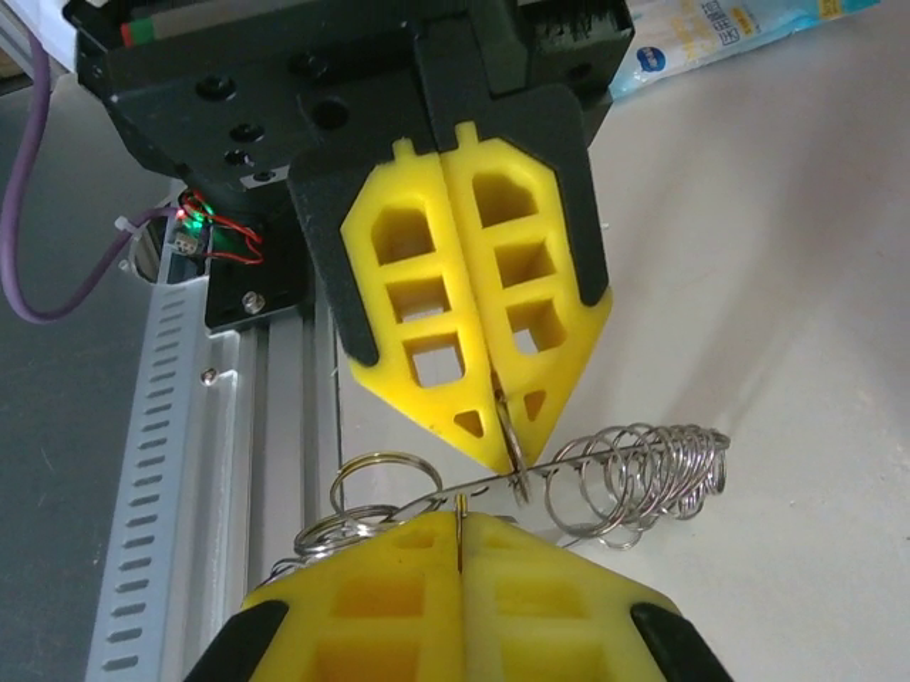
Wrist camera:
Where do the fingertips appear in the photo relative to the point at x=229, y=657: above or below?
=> In the photo, the fingertips are above the point at x=229, y=657.
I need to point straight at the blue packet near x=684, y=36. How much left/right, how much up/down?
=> I'd say 145 mm right and 88 mm up.
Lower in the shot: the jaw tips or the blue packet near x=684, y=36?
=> In the shot, the jaw tips appear lower than the blue packet near x=684, y=36.
